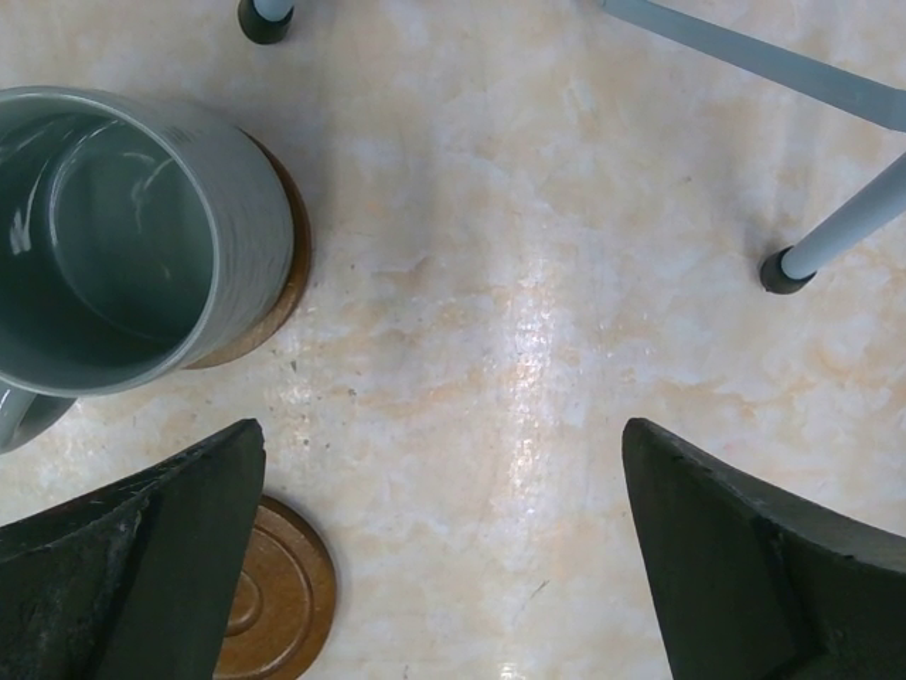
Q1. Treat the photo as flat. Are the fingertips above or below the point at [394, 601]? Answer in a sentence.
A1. In the photo, the fingertips are above the point at [394, 601].

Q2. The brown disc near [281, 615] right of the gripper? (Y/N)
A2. N.

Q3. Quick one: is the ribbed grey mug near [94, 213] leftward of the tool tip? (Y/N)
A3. Y.

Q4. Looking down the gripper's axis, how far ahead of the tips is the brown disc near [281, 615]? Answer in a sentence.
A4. The remaining forward travel before the fingers are even with the brown disc near [281, 615] is 1.0 cm.

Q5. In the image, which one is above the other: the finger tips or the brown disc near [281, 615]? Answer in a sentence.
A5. The finger tips appear above the brown disc near [281, 615] in the image.

